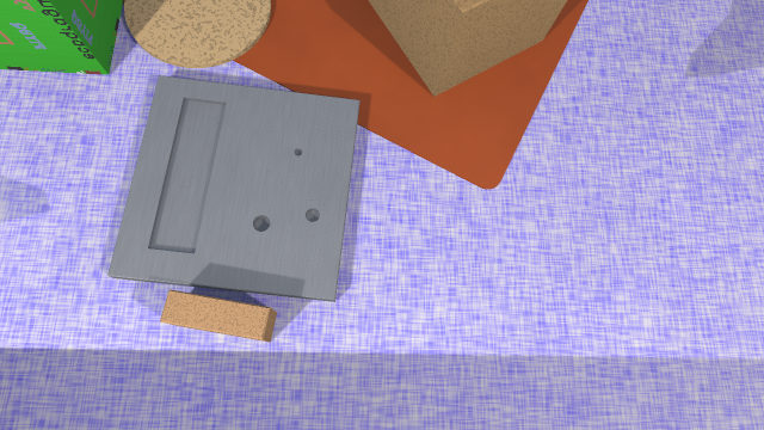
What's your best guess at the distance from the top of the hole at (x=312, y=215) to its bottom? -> 4 millimetres
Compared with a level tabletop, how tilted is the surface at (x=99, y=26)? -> 90°
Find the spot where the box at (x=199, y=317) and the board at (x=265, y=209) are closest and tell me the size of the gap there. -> 6 millimetres
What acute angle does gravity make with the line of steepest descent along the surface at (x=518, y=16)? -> 0°
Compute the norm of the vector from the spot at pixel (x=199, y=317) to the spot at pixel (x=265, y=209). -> 74 millimetres
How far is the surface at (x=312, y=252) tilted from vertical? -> 90°
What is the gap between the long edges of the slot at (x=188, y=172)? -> 27 millimetres
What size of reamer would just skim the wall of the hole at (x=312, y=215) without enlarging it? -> 9 millimetres
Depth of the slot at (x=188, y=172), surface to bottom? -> 4 millimetres
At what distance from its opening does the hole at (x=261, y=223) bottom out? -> 7 millimetres
